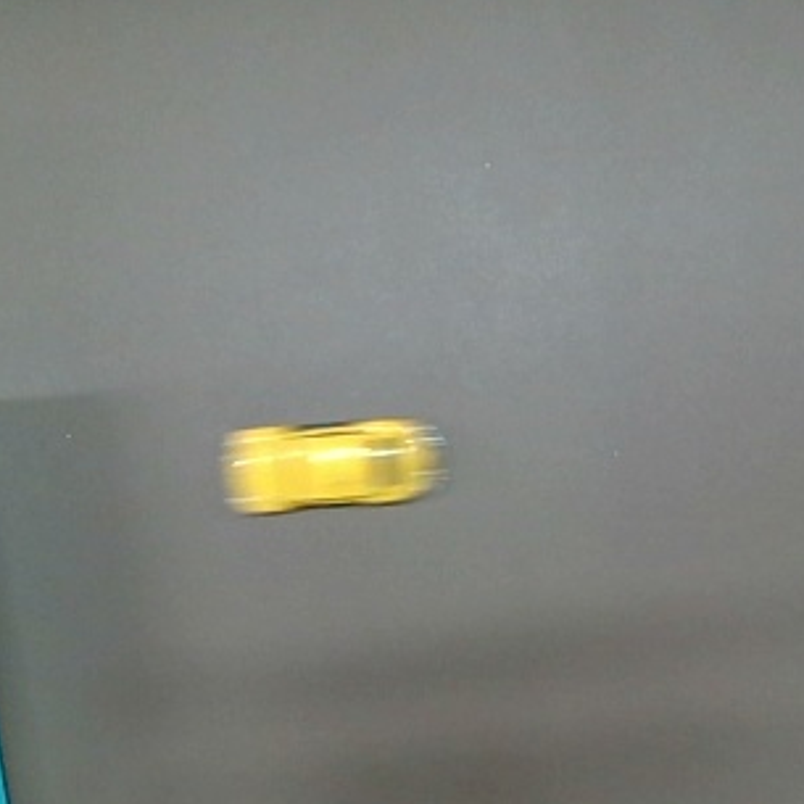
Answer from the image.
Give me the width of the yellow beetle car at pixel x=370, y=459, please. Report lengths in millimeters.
45 millimeters.

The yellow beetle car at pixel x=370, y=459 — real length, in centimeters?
12.6 centimeters.

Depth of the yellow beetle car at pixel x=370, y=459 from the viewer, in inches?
22.8 inches.

